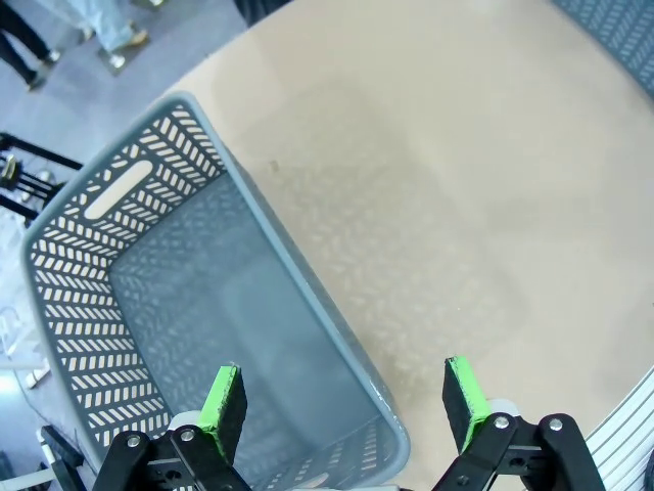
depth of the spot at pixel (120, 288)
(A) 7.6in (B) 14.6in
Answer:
B
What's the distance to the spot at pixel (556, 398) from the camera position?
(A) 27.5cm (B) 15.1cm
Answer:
A
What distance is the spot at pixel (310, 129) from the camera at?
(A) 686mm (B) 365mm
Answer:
B
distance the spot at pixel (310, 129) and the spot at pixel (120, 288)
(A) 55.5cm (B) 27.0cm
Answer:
B
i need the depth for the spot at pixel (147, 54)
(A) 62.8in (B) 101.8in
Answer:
A
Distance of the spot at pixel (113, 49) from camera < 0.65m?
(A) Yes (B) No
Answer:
B
